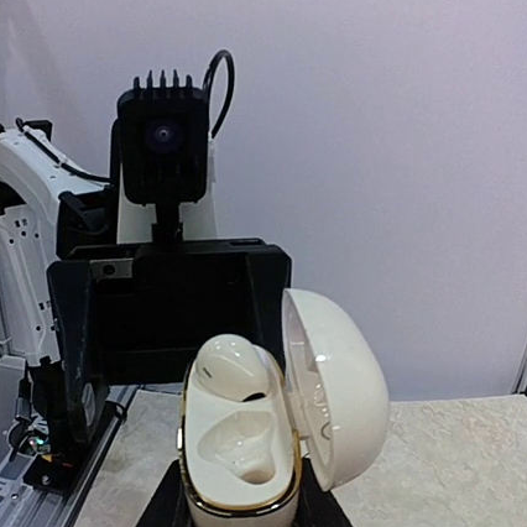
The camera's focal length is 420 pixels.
- To pick up the seated earbud at (230,370), how wide is it across (cm)?
- about 1.4 centimetres
- camera to the lid at (335,379) distance pls
Report lengths in cm.
- about 6.9 centimetres
- Report the depth value at the charging case at (239,447). Report lengths in cm.
- about 7.4 centimetres
